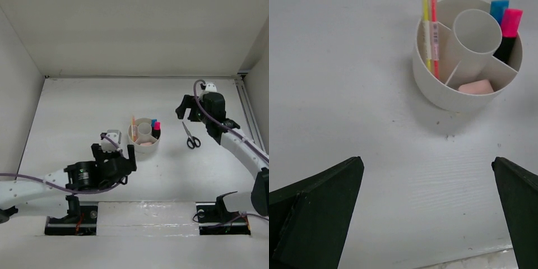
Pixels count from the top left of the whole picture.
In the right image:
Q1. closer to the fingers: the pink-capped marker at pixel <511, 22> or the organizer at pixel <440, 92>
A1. It would be the organizer.

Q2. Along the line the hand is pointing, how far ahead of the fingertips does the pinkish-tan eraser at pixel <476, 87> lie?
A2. I'd say 16.4 cm.

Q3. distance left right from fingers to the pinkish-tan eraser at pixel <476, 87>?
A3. Probably 6.1 cm right.

